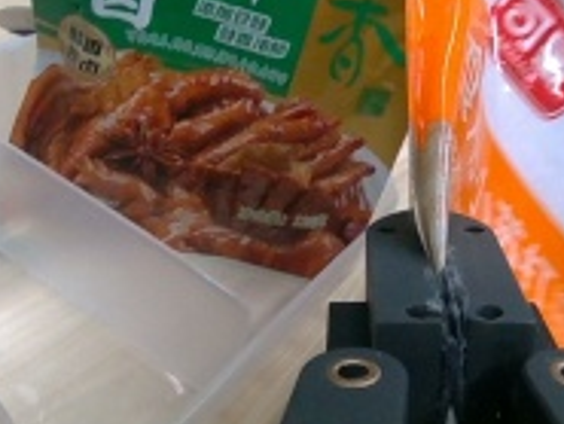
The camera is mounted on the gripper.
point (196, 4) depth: 247 mm
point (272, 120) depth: 277 mm
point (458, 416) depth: 79 mm
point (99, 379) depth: 269 mm
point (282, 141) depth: 283 mm
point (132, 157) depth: 283 mm
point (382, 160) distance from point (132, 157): 107 mm
